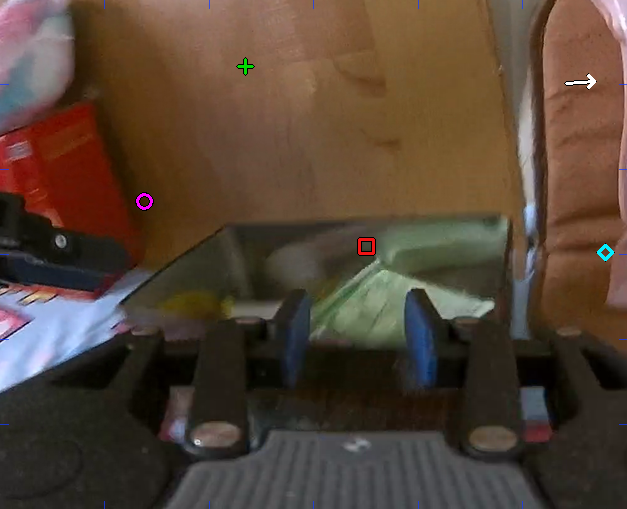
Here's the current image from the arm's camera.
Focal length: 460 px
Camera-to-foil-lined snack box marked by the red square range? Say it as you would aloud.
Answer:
Thirty centimetres.
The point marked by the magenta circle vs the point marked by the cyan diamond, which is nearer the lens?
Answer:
The point marked by the cyan diamond.
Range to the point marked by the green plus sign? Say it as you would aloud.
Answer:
Thirty-seven centimetres.
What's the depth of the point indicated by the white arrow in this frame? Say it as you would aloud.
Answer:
Twenty-six centimetres.
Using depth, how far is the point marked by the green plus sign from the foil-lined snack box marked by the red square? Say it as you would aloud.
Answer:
Nineteen centimetres.
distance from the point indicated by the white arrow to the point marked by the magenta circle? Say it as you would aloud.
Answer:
Forty-five centimetres.
